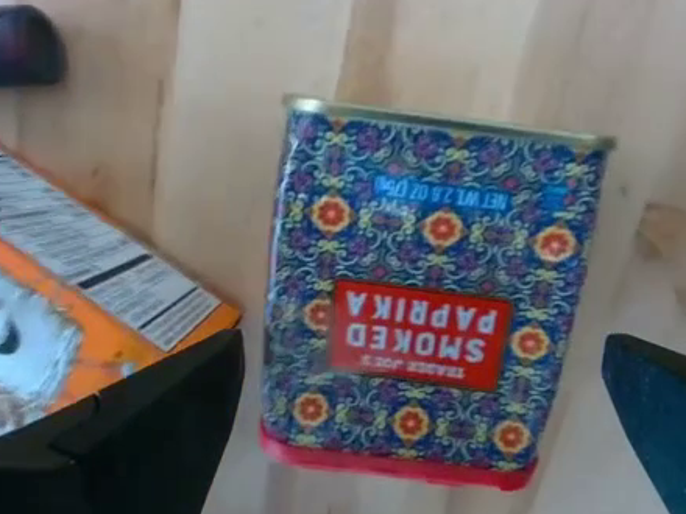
Q: Figure out the distance from the fingertips to the smoked paprika tin at (435, 207). Answer in a sentence.
A: I'd put it at 3.2 cm.
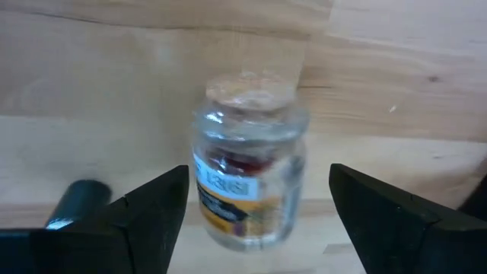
Q: Figure out the distance from the fingertips to the cork stopper at (247, 90). Answer in a sentence.
A: I'd put it at 3.8 cm.
